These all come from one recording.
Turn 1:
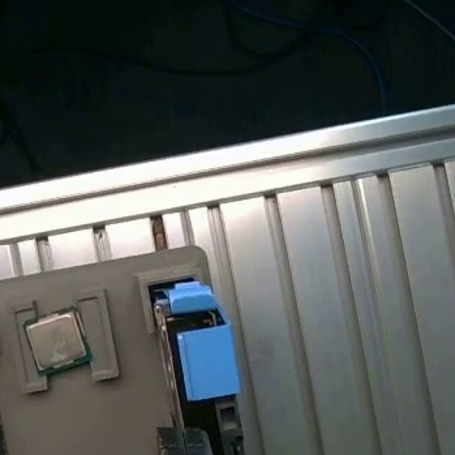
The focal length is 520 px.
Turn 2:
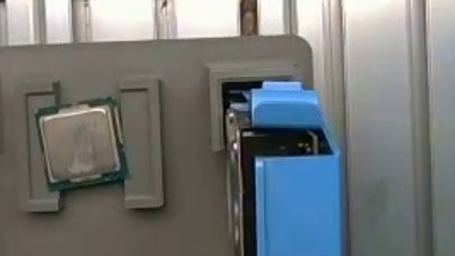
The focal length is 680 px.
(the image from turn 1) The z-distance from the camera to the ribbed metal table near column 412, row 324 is 14 in.
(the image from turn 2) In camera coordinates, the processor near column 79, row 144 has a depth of 12 in.
